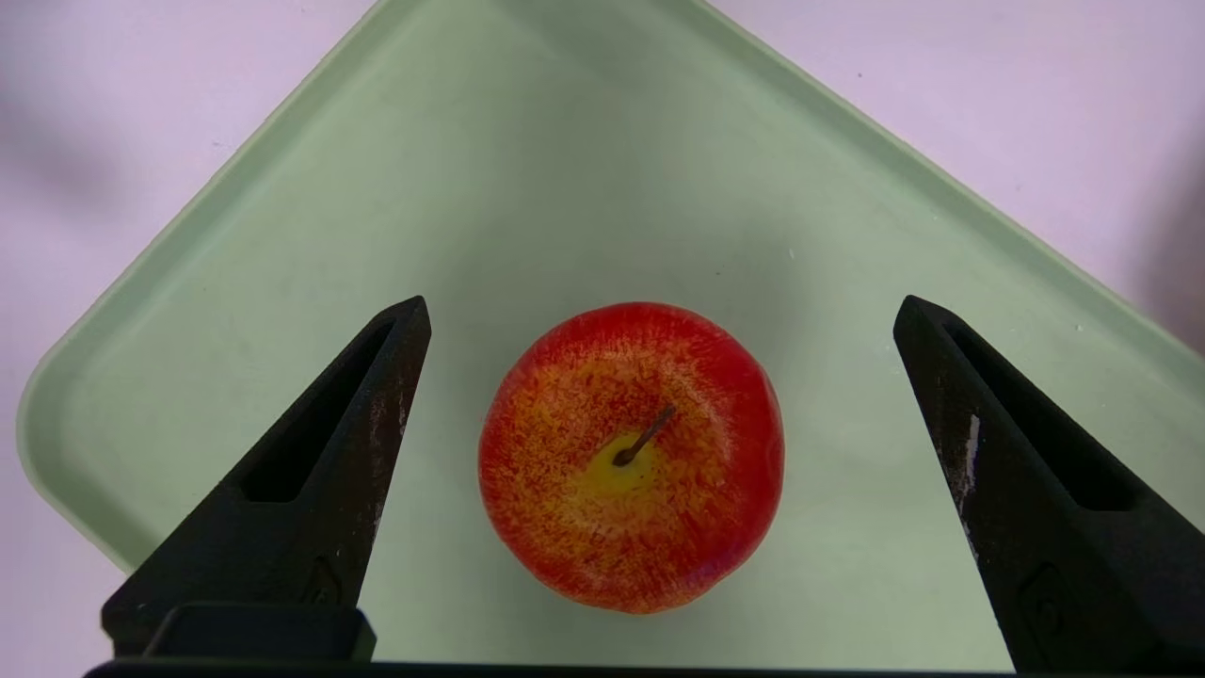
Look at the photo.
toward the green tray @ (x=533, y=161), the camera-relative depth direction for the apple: farther
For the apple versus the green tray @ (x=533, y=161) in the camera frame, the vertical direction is down.
